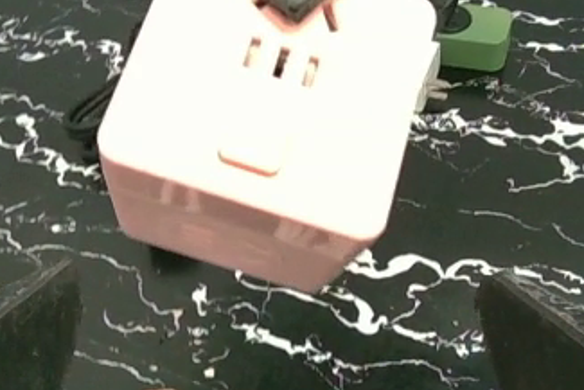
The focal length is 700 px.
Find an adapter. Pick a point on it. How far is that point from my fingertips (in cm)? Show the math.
Where the fingertips would meet: at (279, 291), depth ~ 14.9 cm
Adapter: at (256, 130), depth ~ 13.6 cm
Ahead = object depth - fingertip depth = 13.6 - 14.9 = -1.3 cm
Right of the fingertips ~ -0.4 cm
Down from the fingertips ~ -3.3 cm
Distance = sqrt(ahead**2 + right**2 + down**2) = sqrt((-1.3)**2 + (-0.4)**2 + (-3.3)**2) = 3.6 cm
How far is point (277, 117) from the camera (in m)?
0.137
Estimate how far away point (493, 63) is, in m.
0.552
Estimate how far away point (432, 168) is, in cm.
50.4
